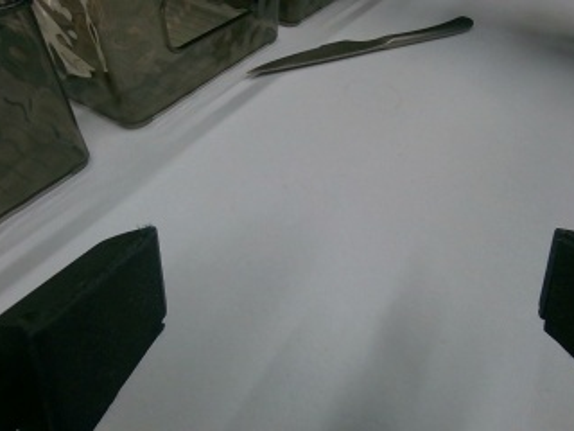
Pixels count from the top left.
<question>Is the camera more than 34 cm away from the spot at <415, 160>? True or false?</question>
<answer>False.</answer>
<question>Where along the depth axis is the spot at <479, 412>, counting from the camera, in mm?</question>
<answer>133 mm.</answer>
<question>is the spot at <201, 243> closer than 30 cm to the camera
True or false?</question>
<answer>True.</answer>
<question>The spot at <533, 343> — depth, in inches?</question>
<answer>5.9 in.</answer>
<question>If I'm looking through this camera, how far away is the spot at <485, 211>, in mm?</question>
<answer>197 mm.</answer>
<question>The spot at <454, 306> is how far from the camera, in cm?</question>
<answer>16.0 cm.</answer>
